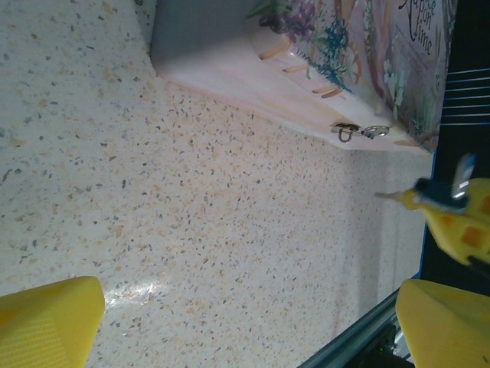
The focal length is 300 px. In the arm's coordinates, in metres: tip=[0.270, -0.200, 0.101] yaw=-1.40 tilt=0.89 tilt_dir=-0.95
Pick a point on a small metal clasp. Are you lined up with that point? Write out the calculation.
Small metal clasp: pixel (360, 132)
Where the gripper would land if it went straight down: (120, 234)
Gap right in the image ~ 0.128 m
Gap up in the image ~ 0.054 m
Image right, in the arm's axes = (cos(yaw), sin(yaw)) = (cos(-1.40), sin(-1.40)) = (0.170, -0.985)
Image up, in the arm's axes = (-sin(yaw), cos(yaw)) = (0.985, 0.170)
Move = gap right * image right + gap up * image up = 0.128 * (0.170, -0.985) + 0.054 * (0.985, 0.170) = (0.075, -0.117) m
New position = tip + move = (0.270, -0.200) + (0.075, -0.117) = (0.345, -0.317) m
Distance to move = sqrt(0.075**2 + (-0.117)**2) = 0.139 m
Lined up (within 0.02 m)? 0.139 >= 0.02, so no
